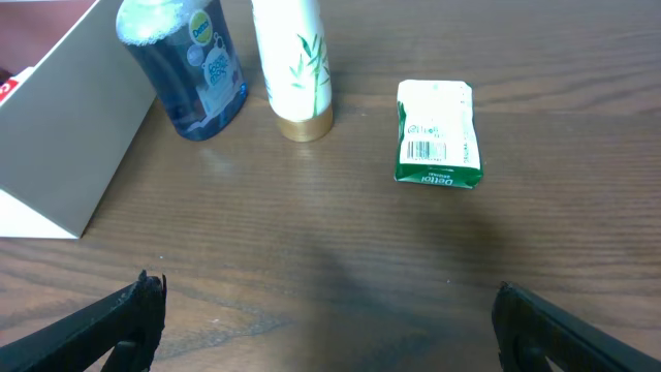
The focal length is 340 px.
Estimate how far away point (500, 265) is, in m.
0.204
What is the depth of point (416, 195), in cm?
23.6
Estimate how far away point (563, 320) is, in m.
0.070
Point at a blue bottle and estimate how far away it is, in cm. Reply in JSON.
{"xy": [172, 34], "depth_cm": 21.5}
